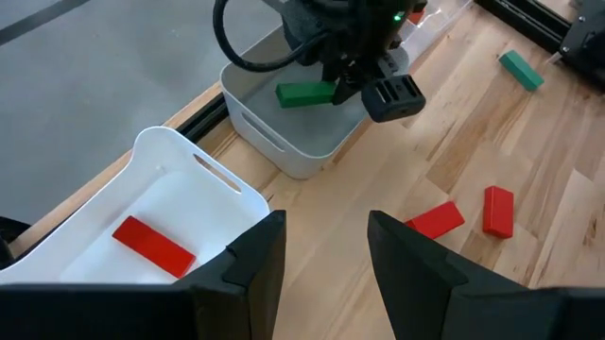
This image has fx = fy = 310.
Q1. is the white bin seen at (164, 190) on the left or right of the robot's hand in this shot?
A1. left

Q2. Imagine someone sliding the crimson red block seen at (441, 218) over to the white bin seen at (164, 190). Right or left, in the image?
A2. left

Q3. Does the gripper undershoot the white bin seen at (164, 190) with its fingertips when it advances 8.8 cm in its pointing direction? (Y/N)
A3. Y

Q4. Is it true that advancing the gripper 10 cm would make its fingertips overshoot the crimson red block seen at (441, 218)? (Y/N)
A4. N

